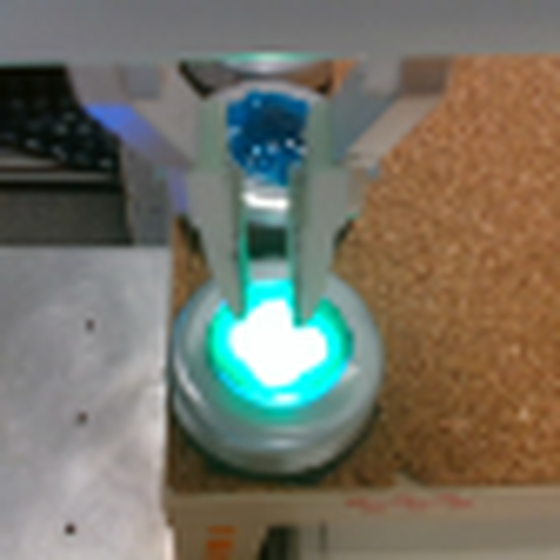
**Pixel (123, 490) is how far from the camera, in cm?**
65.7 centimeters or so.

**Measure how far pixel (510, 396) and pixel (123, 490) are from each other. Use cm.**
I'd say 49.0 centimeters.

**From the camera, how far is pixel (56, 83), in cm?**
I'd estimate 194.3 centimeters.

**Is pixel (343, 536) at a shallower depth than pixel (210, 523)?**
nope

**How far from the camera would you say pixel (510, 396) is, in cm?**
It's 25.3 centimeters away.

**I need to know: is pixel (310, 503) over 13 centimeters from the camera?**
yep

**How far off is pixel (56, 123) from whoever took this picture, in cm?**
Roughly 186.8 centimeters.

**Work out how far pixel (56, 83) is from pixel (210, 523). Use cm.**
Around 190.1 centimeters, point to point.

